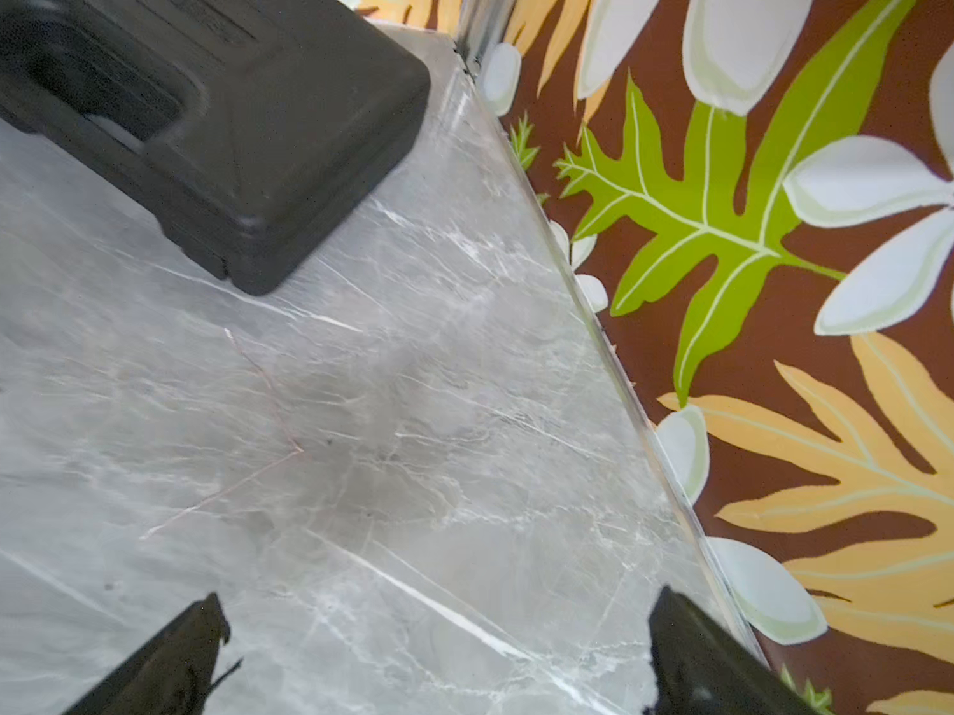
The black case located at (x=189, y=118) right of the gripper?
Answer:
No.
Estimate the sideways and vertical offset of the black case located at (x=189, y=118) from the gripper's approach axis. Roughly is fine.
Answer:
It's 0.12 m to the left and 0.10 m up.
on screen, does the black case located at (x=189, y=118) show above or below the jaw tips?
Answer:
In the photo, the black case located at (x=189, y=118) is above the jaw tips.
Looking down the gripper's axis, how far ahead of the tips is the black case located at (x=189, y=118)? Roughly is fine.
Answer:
Looks like 0.18 m.
